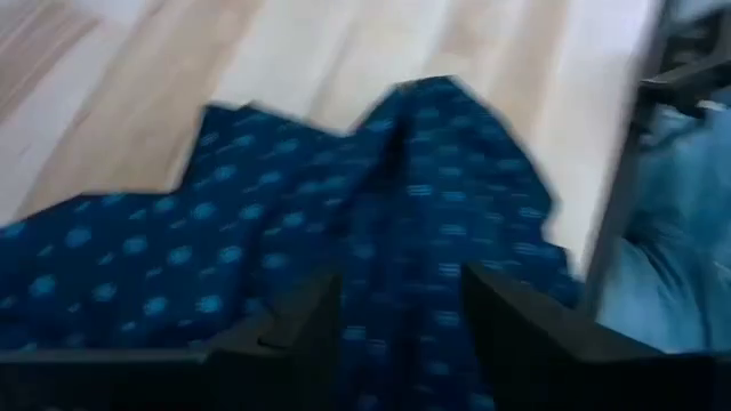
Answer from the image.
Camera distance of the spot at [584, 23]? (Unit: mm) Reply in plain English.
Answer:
In this image, the depth of the spot at [584, 23] is roughly 270 millimetres.
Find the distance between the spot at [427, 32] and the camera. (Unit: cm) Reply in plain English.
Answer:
In this image, the depth of the spot at [427, 32] is roughly 22.5 centimetres.
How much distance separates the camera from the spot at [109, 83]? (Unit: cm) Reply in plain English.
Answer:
The camera is separated from the spot at [109, 83] by 16.7 centimetres.
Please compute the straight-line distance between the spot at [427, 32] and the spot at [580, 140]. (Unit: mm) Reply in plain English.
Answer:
From the spot at [427, 32] to the spot at [580, 140] it is 132 millimetres.
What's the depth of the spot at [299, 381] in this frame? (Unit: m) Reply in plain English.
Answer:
Looking through the camera, the spot at [299, 381] is about 0.063 metres away.
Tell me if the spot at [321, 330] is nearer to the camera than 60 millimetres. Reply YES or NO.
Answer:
NO
